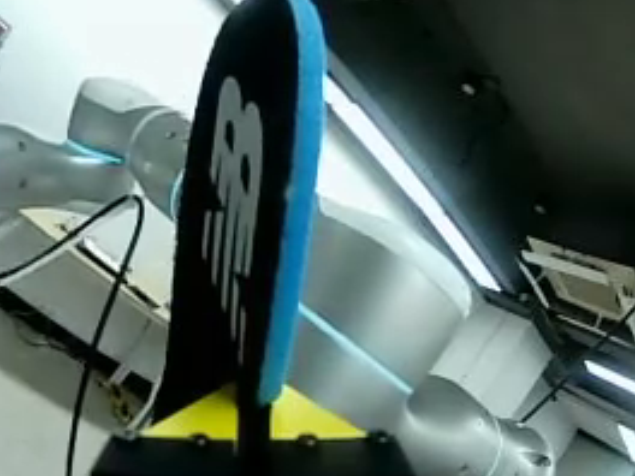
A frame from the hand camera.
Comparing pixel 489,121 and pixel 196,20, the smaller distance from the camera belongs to pixel 196,20.
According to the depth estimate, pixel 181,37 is 2.90 m from the camera.
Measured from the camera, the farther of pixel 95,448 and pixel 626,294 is pixel 626,294.
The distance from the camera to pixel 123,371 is 3.20 m.
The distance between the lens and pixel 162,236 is 3.15 m.
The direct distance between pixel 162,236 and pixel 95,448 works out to 1.42 m.
